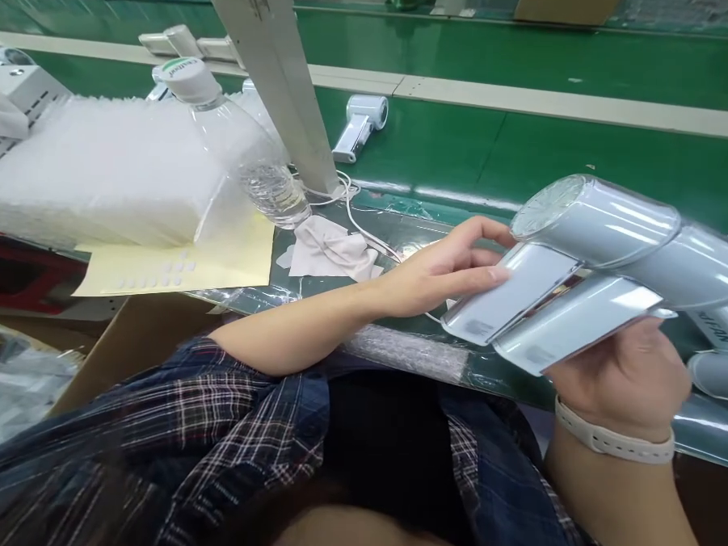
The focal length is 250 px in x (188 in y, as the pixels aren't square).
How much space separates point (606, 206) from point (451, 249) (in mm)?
85

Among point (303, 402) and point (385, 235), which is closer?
point (303, 402)

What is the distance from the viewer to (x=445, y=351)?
285 millimetres

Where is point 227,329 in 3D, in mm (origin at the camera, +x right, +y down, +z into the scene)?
(-145, 79, 266)

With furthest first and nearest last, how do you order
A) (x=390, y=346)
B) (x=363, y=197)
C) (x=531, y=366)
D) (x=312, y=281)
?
(x=363, y=197) → (x=312, y=281) → (x=390, y=346) → (x=531, y=366)

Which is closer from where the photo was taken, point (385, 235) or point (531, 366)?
point (531, 366)

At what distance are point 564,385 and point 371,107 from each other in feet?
1.771

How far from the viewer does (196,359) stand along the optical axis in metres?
0.225

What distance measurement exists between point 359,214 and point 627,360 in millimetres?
338

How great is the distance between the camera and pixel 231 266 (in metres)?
0.353

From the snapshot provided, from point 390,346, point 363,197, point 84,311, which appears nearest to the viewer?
point 390,346

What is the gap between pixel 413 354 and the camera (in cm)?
28.4

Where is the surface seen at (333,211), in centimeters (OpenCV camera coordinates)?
(-4.7, -12.3, 38.4)

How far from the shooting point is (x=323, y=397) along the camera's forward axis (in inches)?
8.33

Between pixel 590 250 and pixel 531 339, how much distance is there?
85 mm

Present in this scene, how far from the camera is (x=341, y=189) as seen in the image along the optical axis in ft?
1.284

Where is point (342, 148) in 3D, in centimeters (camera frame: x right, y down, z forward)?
(-3.5, -26.2, 40.5)

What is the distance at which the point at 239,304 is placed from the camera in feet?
1.092

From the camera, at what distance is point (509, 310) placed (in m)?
0.175

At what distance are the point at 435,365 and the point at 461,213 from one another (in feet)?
0.891

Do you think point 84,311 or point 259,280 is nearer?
point 259,280

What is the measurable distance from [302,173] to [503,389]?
16.69 inches

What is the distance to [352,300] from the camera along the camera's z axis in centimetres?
21.1
